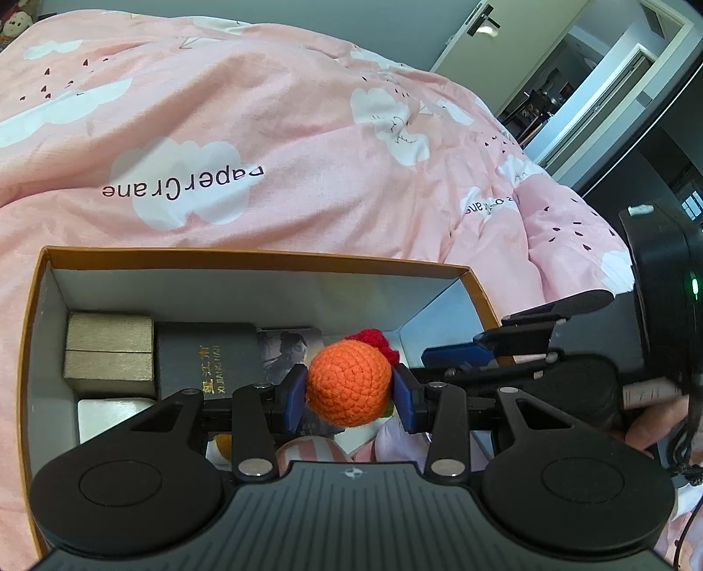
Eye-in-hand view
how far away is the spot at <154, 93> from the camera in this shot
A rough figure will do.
about 0.24 meters
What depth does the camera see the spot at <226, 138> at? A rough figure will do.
about 0.30 meters
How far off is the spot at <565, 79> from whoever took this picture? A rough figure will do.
about 2.94 meters
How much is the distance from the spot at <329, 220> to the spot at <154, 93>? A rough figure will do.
about 0.24 meters
